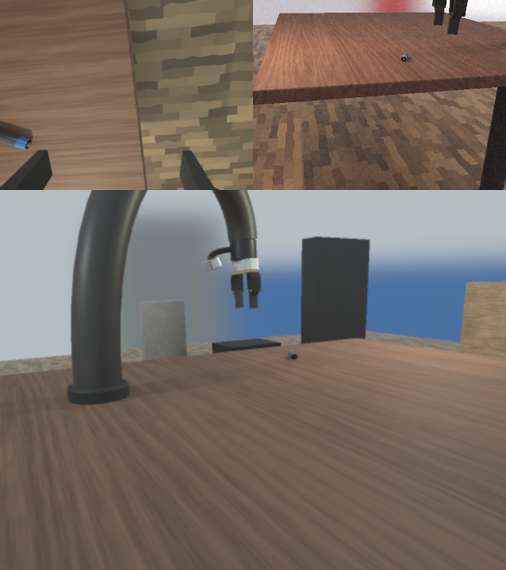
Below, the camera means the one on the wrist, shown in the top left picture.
Query: what sideways move puts the gripper in line with the battery?
a: left: 148 millimetres
b: right: 148 millimetres
Result: a
Query: gripper pushed 70 millimetres where it points... still short of the battery?
a: No
b: Yes
Result: b
